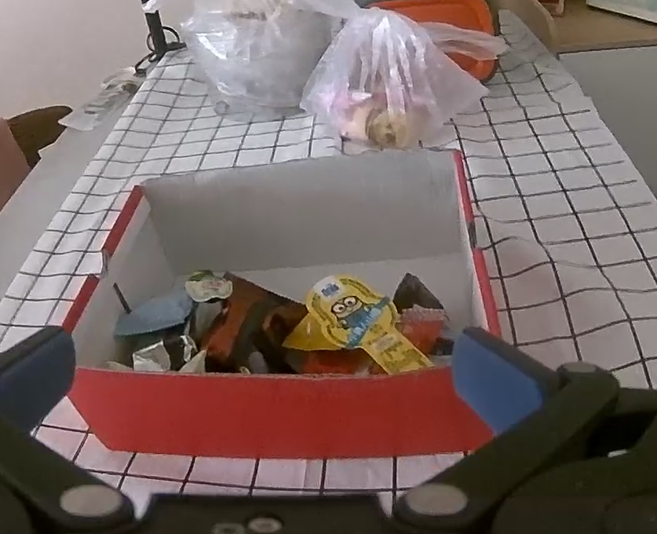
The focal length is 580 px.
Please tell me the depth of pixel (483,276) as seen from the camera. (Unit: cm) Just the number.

33.6

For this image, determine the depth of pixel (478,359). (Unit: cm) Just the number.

11.8

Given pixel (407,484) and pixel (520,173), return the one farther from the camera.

pixel (520,173)

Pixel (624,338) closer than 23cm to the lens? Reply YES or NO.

NO

